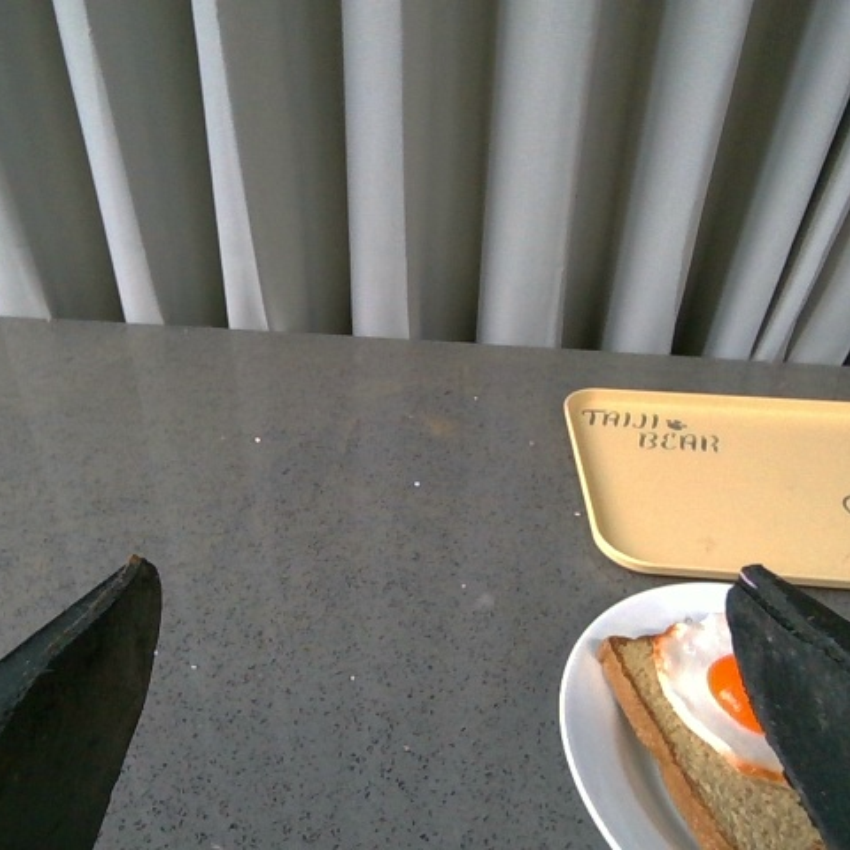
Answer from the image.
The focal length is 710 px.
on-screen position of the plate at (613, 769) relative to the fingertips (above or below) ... below
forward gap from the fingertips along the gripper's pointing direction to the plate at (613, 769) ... 5 inches
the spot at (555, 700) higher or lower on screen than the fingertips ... lower
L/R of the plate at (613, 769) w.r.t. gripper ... right
